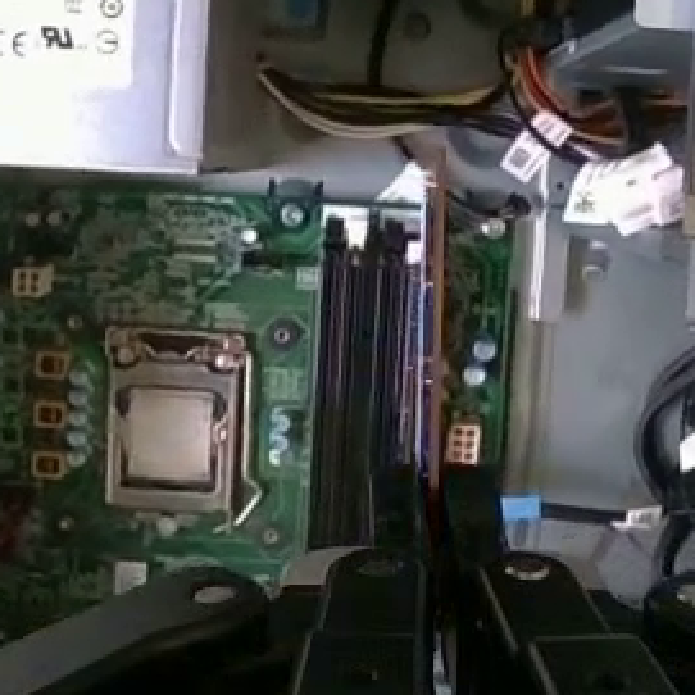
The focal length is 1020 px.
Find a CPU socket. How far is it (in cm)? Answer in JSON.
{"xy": [178, 383], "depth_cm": 36.5}
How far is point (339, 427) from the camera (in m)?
0.36
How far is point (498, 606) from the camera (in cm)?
11.0
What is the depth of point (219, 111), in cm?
24.4
